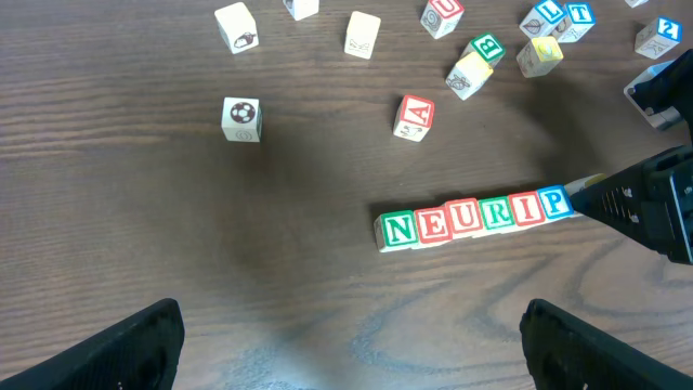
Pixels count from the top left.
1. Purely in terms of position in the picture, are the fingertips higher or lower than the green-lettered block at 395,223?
lower
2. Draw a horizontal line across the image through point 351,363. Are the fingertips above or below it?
above
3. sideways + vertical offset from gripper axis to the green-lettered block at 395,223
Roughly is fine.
right by 4 centimeters, then down by 8 centimeters
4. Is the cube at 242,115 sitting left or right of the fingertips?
left
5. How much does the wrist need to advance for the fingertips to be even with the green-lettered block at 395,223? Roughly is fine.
19 centimeters
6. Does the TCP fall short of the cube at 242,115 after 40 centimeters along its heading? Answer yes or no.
no
